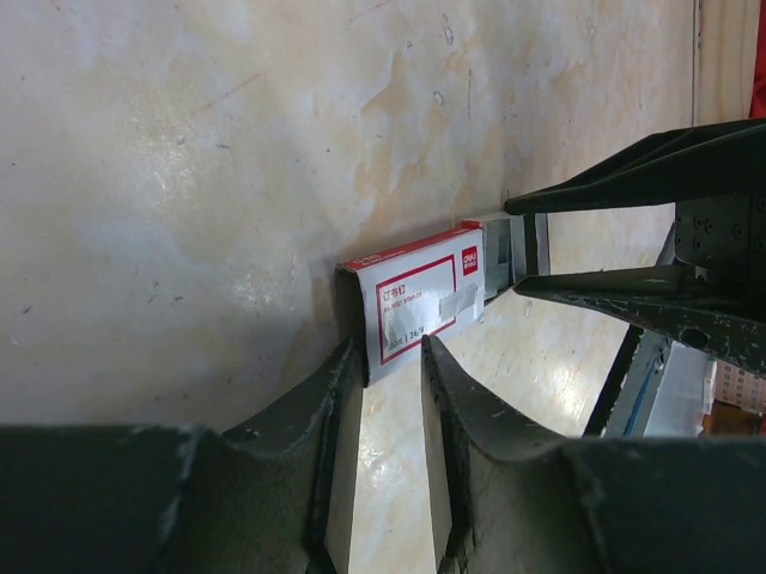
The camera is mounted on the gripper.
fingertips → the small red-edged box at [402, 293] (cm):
1.8
